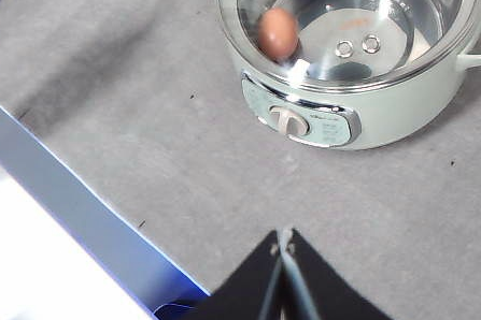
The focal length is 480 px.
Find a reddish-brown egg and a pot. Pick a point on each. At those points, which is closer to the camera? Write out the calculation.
Reddish-brown egg: at (278, 33), depth ≈ 47.8 cm
Pot: at (362, 107), depth ≈ 40.7 cm
Depths: 40.7 < 47.8
Closer to the camera: pot
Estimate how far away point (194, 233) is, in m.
0.501
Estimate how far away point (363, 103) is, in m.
0.401
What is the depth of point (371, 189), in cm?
49.4
